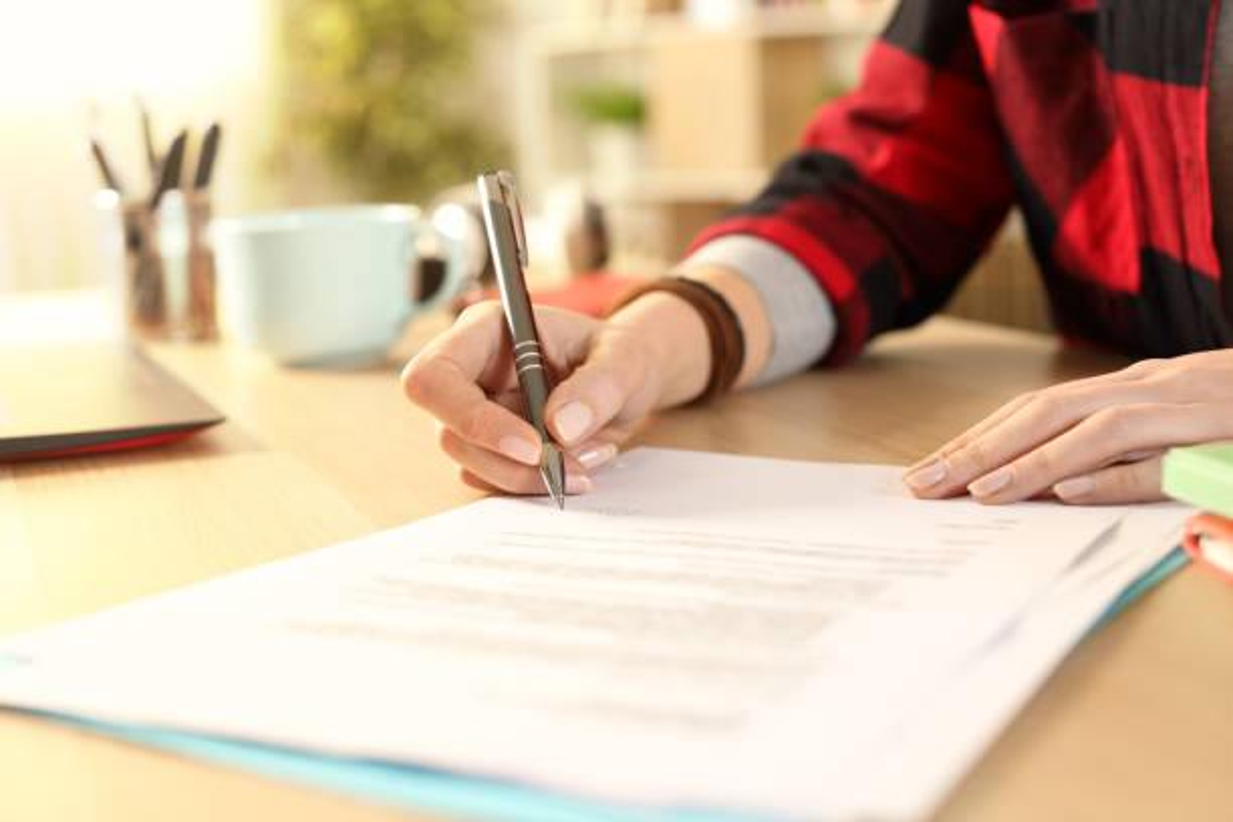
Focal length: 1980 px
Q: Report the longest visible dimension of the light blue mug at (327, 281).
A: 5.2 inches
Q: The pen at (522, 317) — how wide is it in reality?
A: 0.5 inches
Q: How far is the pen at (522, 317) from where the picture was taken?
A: 31.6 inches
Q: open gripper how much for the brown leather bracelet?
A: 2.3 inches
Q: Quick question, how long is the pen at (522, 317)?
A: 5.5 inches
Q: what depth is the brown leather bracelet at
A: 36.1 inches
